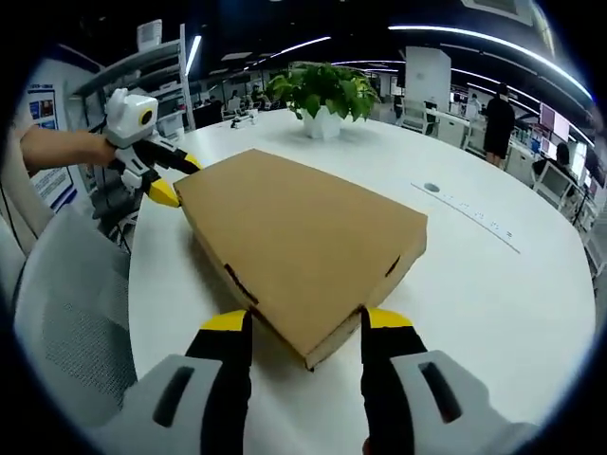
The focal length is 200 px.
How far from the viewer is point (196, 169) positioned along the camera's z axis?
0.280m

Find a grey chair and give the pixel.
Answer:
[66,312]

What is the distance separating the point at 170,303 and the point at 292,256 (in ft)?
0.624

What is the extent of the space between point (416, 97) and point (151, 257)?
19.455 ft

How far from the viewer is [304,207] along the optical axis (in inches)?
6.80

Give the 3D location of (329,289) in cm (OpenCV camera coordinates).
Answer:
(1.4, 3.7, 10.8)

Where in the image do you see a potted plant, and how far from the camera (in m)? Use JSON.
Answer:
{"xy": [322, 94], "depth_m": 0.537}

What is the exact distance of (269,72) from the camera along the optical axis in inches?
206.70

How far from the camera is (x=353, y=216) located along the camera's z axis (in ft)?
0.520

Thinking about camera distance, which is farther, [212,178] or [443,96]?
[443,96]

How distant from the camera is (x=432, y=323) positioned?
160mm

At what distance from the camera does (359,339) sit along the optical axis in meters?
0.162

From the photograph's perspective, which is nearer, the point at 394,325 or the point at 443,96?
the point at 394,325

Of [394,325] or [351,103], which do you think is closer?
[394,325]

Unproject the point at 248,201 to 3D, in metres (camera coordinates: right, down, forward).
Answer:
(-0.054, -0.022, 0.187)

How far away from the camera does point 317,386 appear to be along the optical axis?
12.9cm

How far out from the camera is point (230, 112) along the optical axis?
4661 millimetres

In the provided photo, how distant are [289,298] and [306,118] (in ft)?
2.290

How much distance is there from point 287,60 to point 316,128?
676.2 cm
